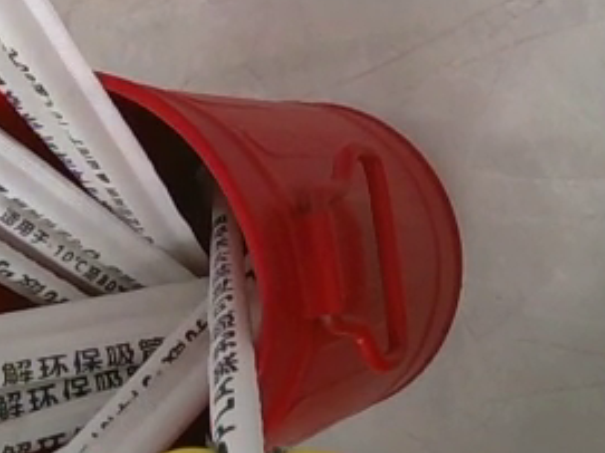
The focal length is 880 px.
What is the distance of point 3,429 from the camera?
0.594 ft

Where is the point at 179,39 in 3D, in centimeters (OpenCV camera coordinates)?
(-4.0, -6.1, 28.2)

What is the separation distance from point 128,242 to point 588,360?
0.397 feet

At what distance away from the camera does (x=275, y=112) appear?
189 millimetres

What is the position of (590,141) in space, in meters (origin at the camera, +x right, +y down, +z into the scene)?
(0.073, -0.022, 0.228)

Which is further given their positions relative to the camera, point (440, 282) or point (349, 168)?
point (440, 282)

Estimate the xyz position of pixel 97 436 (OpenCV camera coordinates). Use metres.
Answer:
(-0.041, 0.041, 0.174)

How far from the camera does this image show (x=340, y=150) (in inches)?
6.94

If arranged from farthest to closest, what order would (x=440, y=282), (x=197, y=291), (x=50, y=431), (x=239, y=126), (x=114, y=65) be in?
1. (x=114, y=65)
2. (x=440, y=282)
3. (x=197, y=291)
4. (x=50, y=431)
5. (x=239, y=126)

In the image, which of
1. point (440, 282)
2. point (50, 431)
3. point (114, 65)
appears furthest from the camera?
point (114, 65)

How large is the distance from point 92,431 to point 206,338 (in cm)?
3.1

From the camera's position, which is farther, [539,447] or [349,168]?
[539,447]

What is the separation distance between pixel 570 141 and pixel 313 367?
0.354ft

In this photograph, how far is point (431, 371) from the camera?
25.1cm

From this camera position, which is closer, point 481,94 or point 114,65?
point 481,94

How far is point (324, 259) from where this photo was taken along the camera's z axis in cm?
15.5

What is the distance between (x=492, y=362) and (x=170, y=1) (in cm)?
15.0

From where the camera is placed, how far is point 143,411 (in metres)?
0.178

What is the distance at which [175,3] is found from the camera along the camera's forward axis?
0.282 meters

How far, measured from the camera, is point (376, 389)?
0.215 meters

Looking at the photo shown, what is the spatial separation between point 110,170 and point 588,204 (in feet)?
0.409

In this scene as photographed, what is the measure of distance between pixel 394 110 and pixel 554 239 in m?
0.056

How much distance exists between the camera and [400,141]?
0.244m
